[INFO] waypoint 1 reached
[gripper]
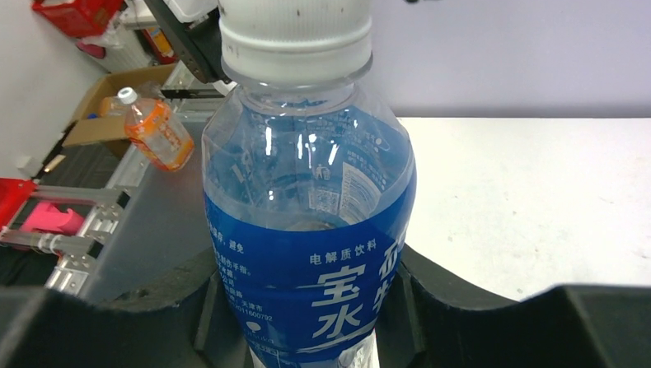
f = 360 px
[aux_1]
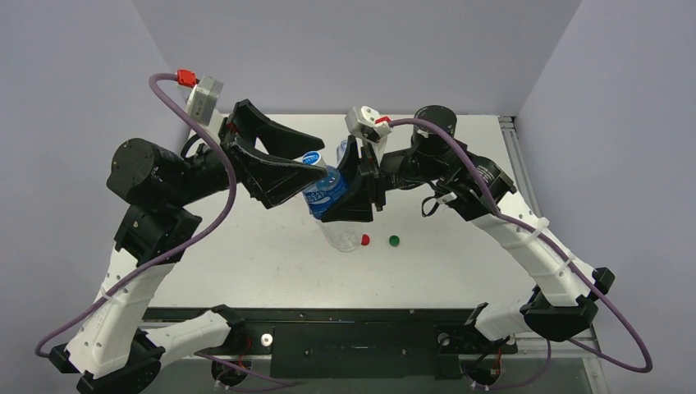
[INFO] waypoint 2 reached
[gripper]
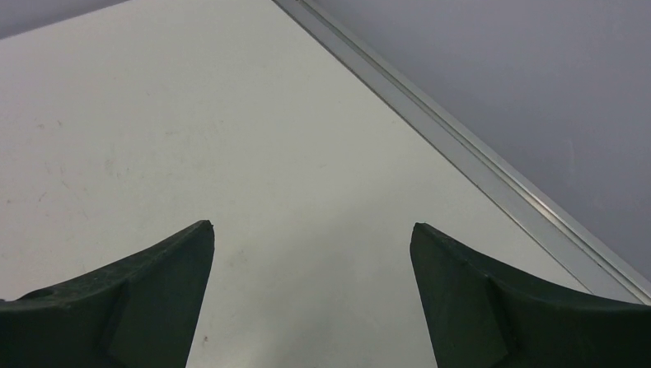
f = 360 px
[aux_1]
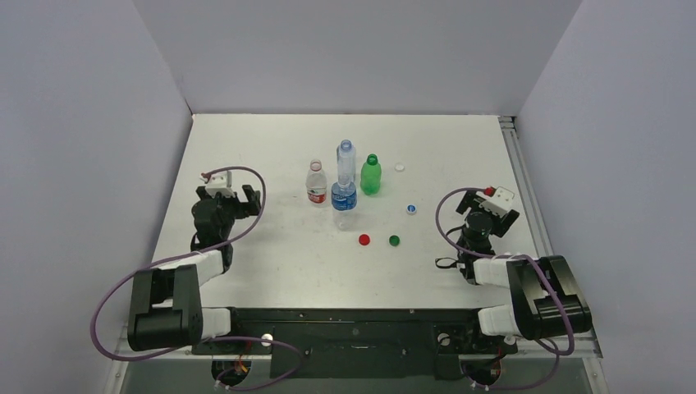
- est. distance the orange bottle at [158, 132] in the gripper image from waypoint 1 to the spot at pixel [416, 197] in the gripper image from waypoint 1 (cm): 53.2
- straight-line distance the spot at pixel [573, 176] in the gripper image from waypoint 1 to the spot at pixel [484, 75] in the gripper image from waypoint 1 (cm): 24.1
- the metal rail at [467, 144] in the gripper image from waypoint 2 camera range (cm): 32.7
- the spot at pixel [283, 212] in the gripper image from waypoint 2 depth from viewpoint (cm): 26.8
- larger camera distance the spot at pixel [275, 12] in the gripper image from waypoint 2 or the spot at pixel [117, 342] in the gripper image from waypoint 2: spot at pixel [275, 12] in the gripper image from waypoint 2
